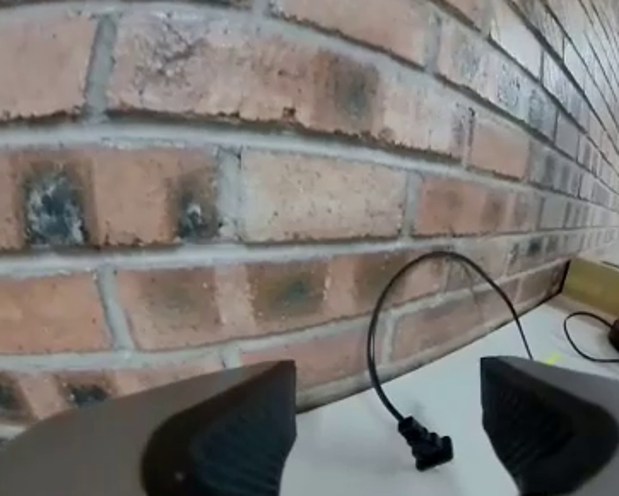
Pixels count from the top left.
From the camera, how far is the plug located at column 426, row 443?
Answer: In this image, the depth of the plug located at column 426, row 443 is roughly 0.129m.
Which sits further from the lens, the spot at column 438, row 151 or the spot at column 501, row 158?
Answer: For the spot at column 501, row 158 versus the spot at column 438, row 151, the deeper object is the spot at column 501, row 158.
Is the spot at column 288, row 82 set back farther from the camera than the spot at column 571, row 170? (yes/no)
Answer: No
